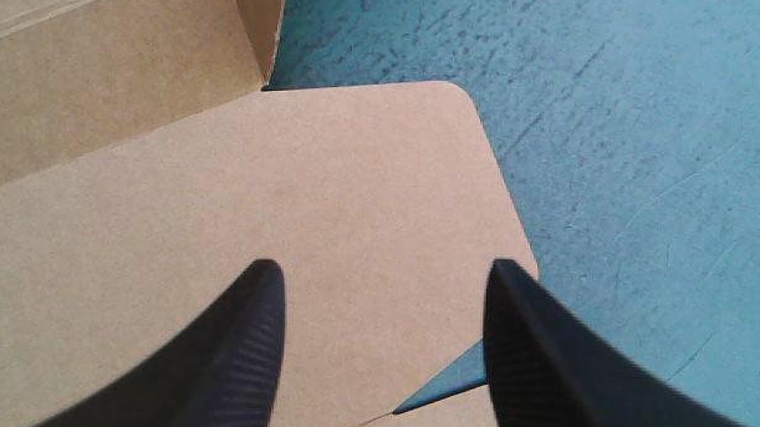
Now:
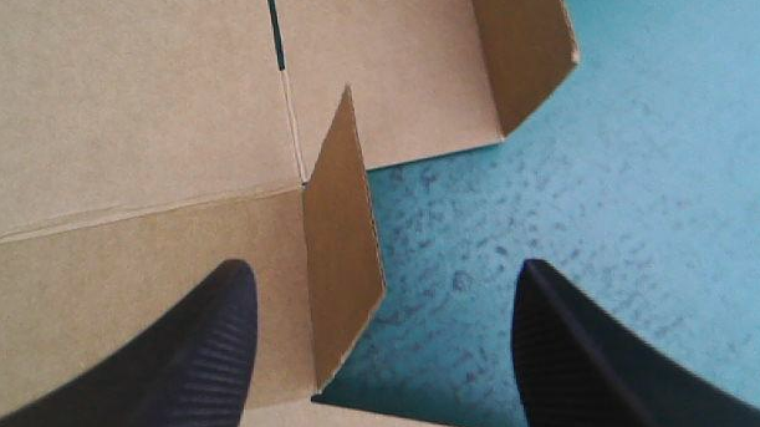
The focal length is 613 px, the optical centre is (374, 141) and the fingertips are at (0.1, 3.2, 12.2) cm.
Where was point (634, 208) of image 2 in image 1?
out of view
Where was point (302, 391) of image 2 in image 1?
[253, 86]
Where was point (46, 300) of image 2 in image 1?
[19, 79]
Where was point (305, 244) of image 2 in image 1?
out of view
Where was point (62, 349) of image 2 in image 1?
[44, 107]
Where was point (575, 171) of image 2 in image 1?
out of view
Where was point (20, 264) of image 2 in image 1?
out of view
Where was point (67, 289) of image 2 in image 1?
[35, 68]
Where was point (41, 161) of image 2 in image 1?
out of view
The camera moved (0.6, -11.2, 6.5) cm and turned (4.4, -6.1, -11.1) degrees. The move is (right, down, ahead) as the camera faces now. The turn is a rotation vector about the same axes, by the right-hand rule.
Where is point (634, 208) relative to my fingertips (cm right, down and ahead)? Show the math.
In image 1: out of view, so can't triangulate
Estimated depth ≈ 29.0 cm
Right of the camera = (x - centre x) * depth / focal length = (634 - 374) * 29.0 / 613 = 12.3 cm
Down from the camera = (y - centre y) * depth / focal length = (208 - 141) * 29.0 / 613 = 3.2 cm
From the fingertips = (right, down, depth) - fingertips = (12.3, 3.2, 29.0) - (0.1, 3.2, 12.2) = (12.2, 0.0, 16.8) cm
Is that point where the fingertips would close? no
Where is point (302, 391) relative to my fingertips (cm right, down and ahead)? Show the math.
In image 1: (253, 86)
Lens distortion: small
Corrected for the turn = (253, 86) rotated by (-4.4, 6.1, 11.1) degrees = (328, 118)
Shift in y = 118 - 391 = -273 px
Pixels from centre = 118 - 141 = -23 px
Depth = (focal length * move down - pixels from centre * move ahead) / shift = (613 * (-11.2) - (-23) * 6.5) / (-273) = (-6865.6 - (-149.5)) / (-273) = -6716.1 / (-273) = 24.6 cm
Right of the camera ≈ -2.8 cm
Down from the camera ≈ 9.9 cm
From the fingertips = (right, down, depth) - fingertips = (-2.8, 9.9, 24.6) - (0.1, 3.2, 12.2) = (-2.9, 6.7, 12.4) cm
Is that point where the fingertips would close? no
